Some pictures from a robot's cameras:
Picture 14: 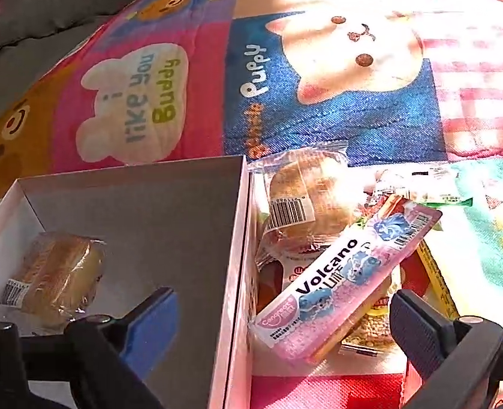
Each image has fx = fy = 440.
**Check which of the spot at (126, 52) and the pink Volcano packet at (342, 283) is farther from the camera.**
It's the spot at (126, 52).

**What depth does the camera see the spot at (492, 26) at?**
0.40 metres from the camera.

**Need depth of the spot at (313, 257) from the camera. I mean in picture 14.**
Roughly 0.28 metres from the viewpoint.

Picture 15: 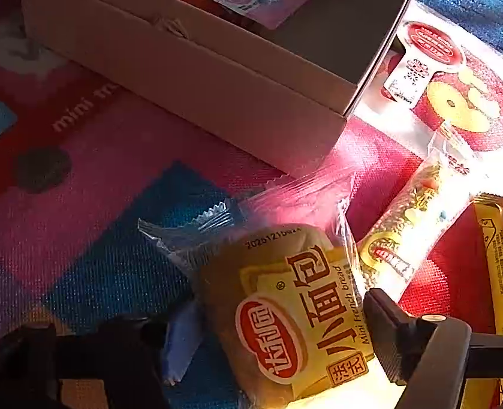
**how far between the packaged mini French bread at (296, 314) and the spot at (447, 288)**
Around 0.12 metres, point to point.

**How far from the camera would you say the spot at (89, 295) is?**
About 0.18 metres from the camera.

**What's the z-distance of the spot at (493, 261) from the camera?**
Depth: 0.21 metres.

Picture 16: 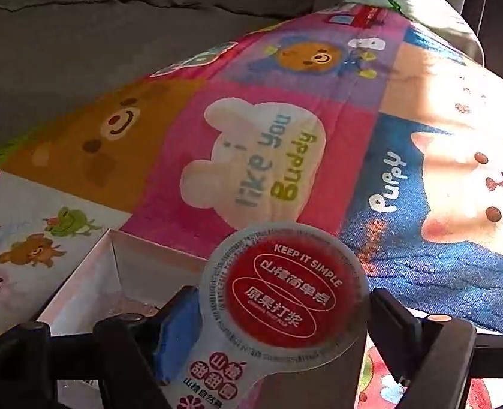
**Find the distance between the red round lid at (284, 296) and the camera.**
Looks like 0.13 metres.

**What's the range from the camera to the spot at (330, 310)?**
The camera is 0.12 metres from the spot at (330, 310).

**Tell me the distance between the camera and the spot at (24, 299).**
Looks like 0.34 metres.

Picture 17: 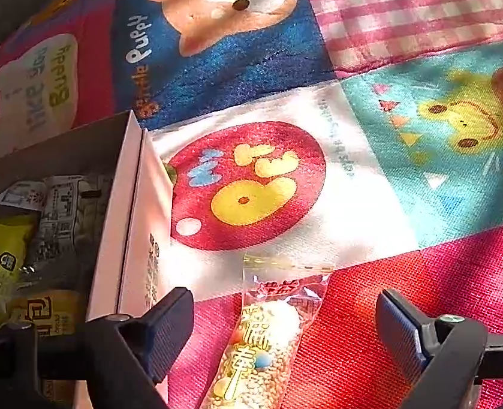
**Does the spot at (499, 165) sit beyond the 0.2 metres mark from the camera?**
yes

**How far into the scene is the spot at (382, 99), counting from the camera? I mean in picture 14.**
It's about 0.39 metres away.

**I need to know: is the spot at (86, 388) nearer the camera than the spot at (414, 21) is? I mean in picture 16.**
yes

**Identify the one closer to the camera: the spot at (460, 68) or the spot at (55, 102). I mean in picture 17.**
It looks like the spot at (460, 68) is nearer.

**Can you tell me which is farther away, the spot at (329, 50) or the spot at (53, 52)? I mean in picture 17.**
The spot at (53, 52) is further away.

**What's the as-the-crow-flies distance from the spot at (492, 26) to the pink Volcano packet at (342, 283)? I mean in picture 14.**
Approximately 0.35 metres.

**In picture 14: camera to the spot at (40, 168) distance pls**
Around 0.45 metres.

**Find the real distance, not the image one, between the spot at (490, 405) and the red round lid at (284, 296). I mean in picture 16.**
I'd say 0.27 metres.

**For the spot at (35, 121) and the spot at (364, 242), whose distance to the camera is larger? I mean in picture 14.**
I think the spot at (35, 121).

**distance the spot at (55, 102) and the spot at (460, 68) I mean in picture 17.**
Around 0.38 metres, point to point.

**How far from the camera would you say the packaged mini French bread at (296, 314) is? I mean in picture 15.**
0.13 metres or so.

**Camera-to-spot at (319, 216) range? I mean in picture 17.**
Its depth is about 0.26 metres.

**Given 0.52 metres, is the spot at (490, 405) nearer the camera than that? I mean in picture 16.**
yes

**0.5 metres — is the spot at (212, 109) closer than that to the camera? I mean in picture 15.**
yes

